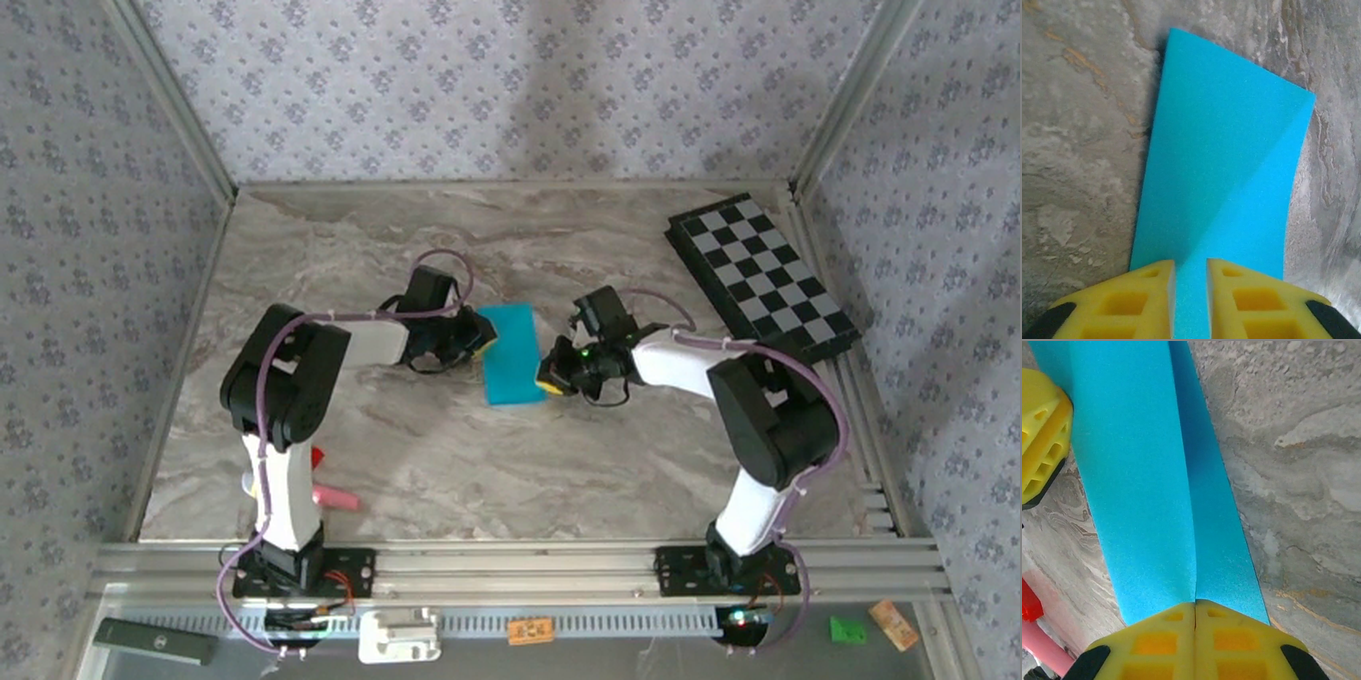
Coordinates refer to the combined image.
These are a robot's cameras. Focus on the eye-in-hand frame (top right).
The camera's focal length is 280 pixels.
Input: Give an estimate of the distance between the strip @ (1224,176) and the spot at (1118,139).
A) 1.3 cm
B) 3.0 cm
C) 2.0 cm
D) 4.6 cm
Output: D
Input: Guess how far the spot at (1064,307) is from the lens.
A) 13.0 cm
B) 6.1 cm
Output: B
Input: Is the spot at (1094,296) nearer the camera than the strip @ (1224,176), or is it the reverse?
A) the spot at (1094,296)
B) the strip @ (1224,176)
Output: A
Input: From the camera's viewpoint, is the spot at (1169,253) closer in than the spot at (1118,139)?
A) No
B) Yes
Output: A
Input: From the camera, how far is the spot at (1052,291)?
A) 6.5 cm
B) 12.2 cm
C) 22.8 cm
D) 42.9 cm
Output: A
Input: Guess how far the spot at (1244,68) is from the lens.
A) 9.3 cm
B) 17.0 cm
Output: A
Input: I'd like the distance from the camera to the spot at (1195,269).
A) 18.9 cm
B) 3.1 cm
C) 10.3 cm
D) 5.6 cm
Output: C
